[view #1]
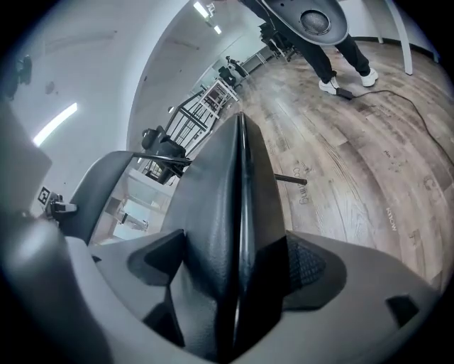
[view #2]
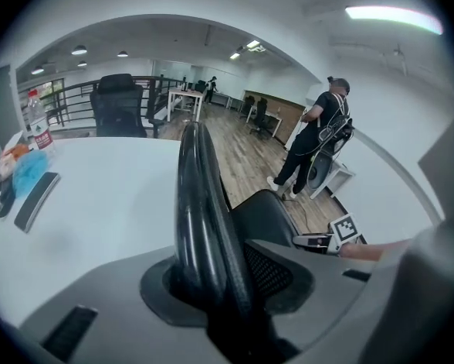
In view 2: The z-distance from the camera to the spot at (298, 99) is 2.84 m.
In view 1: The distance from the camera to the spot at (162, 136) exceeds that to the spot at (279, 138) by 0.68 m.
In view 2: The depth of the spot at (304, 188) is 2.04 m.
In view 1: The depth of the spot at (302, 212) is 0.40 m.
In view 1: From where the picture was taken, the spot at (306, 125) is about 0.58 m away.
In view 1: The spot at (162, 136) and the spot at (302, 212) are 1.82 m apart.
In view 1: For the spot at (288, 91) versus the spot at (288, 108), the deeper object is the spot at (288, 91).
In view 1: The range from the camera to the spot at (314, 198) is 0.39 m.
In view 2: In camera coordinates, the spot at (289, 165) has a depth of 1.41 m.
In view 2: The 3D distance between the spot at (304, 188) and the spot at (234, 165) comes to 1.44 m.
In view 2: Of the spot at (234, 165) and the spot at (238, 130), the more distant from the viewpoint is the spot at (238, 130).
